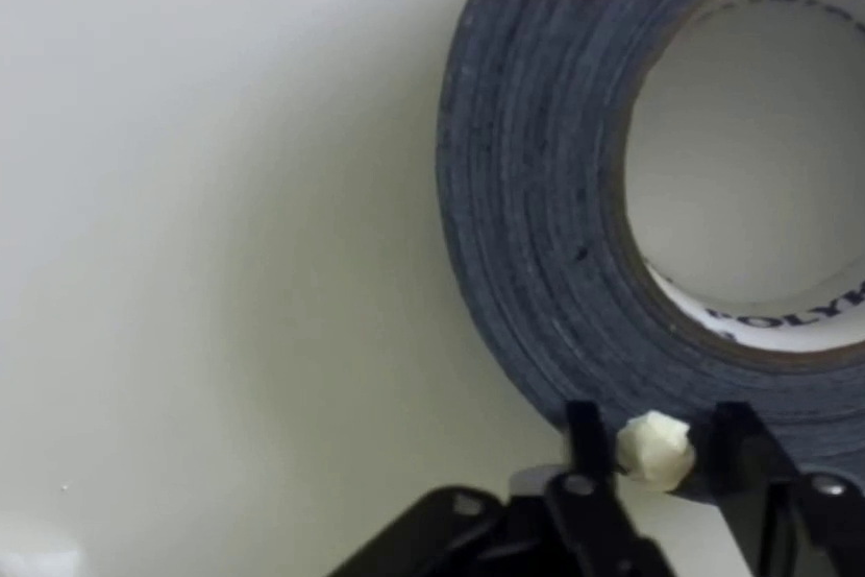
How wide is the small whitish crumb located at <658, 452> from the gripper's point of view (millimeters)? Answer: Close to 18 mm.
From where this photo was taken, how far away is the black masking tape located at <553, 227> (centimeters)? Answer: That's 16.2 cm.
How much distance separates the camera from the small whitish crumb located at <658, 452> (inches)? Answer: Roughly 6.4 in from the viewpoint.
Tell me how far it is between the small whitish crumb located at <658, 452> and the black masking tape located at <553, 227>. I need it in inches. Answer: Roughly 2.1 in.
